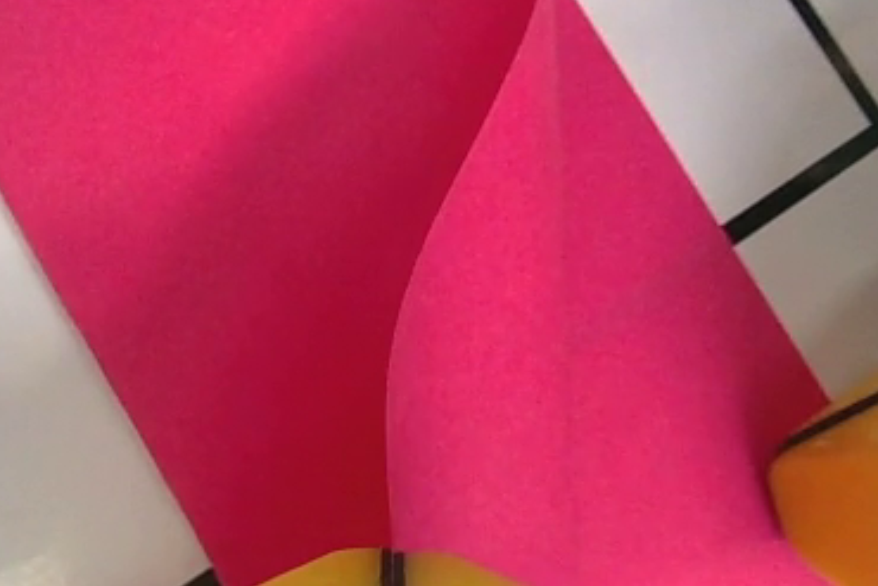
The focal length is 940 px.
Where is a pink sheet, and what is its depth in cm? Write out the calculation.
Position in the image: (366, 228)
Edge pixels: (94, 352), (613, 64)
Apparent size = sqrt((613 - 94)**2 + (352 - 64)**2) = 594 px
Actual size ~ 9.3 cm
Distance from the camera = focal length * actual size / apparent size = 940 * 9.3 / 594 = 14.7 cm
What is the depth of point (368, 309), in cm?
13.7
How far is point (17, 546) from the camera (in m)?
0.121
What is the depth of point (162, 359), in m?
0.129
